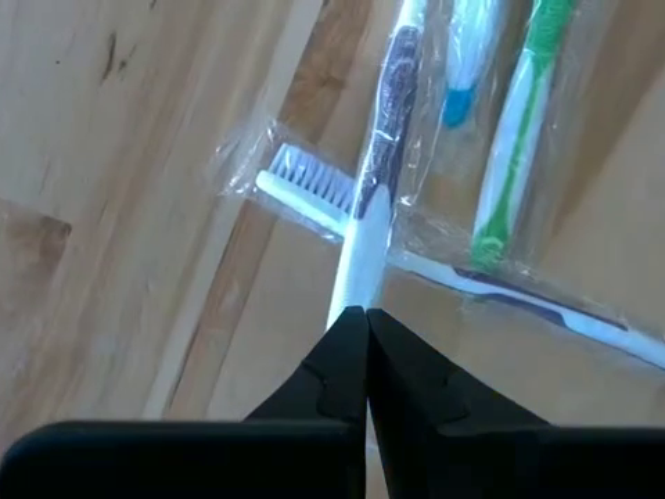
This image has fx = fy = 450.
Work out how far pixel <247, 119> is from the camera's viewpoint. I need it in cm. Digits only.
14

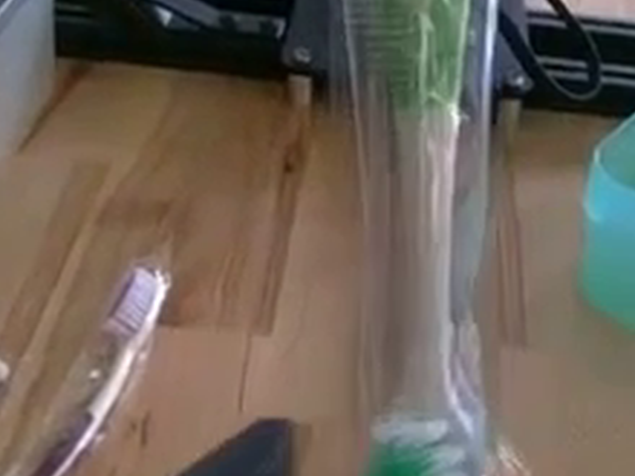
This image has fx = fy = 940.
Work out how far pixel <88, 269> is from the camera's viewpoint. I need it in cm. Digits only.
39

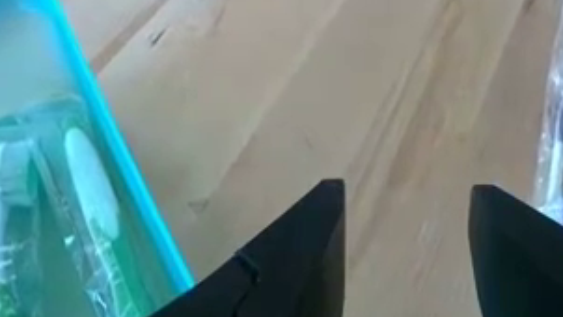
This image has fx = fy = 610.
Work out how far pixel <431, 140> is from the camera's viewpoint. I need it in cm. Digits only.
27

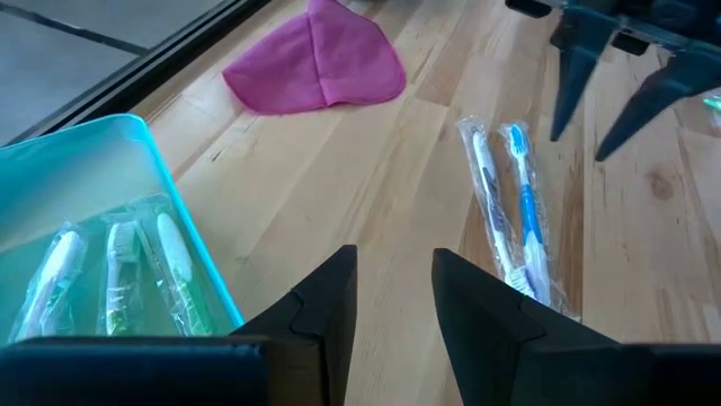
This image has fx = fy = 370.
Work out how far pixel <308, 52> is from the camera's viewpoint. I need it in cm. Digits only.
39

